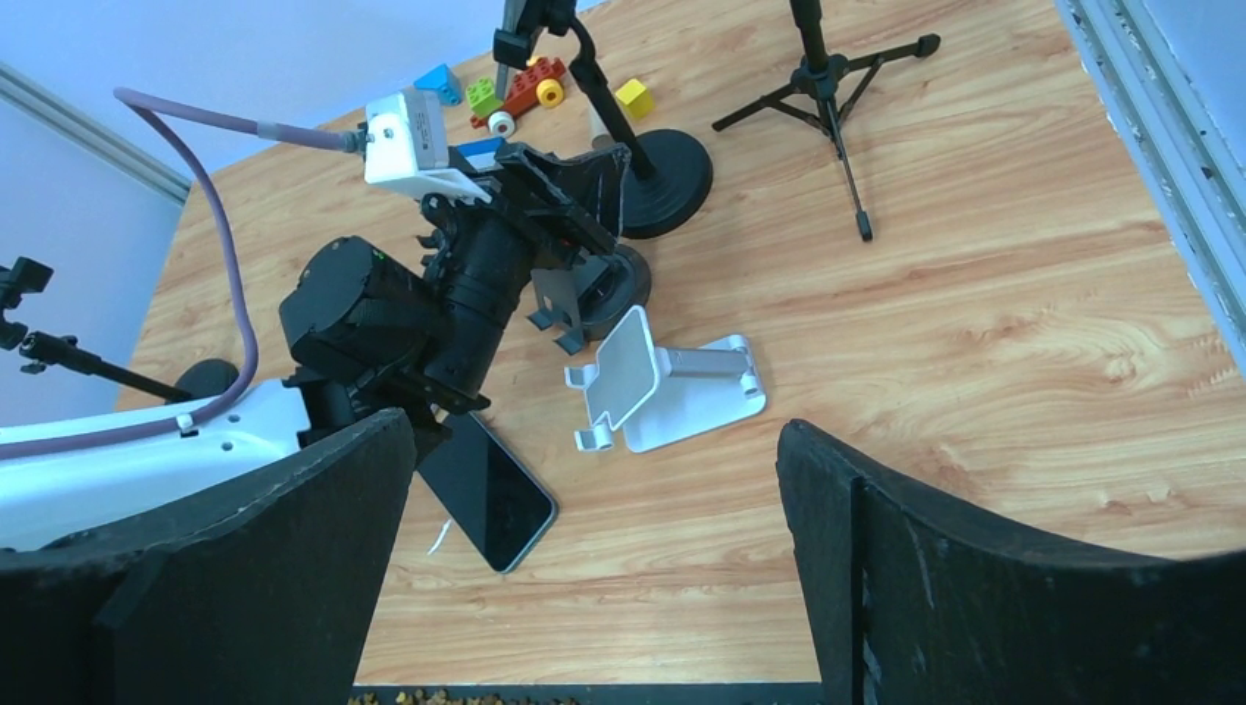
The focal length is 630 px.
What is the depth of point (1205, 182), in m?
0.43
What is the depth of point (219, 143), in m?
0.93
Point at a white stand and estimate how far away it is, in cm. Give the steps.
Location: (660, 414)
Edges: (586, 396), (747, 342)
Size in pixels = √((747 - 586)² + (396 - 342)²) = 170 px
Real size ≈ 12.4 cm
Depth = focal length × real size / size in pixels = 630 × 12.4 / 170 = 46.0 cm
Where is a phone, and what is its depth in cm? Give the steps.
Location: (504, 510)
Edges: (453, 518), (516, 459)
Size in pixels = √((516 - 453)² + (518 - 459)²) = 86 px
Real size ≈ 7.2 cm
Depth = focal length × real size / size in pixels = 630 × 7.2 / 86 = 52.7 cm
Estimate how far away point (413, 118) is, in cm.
33.7
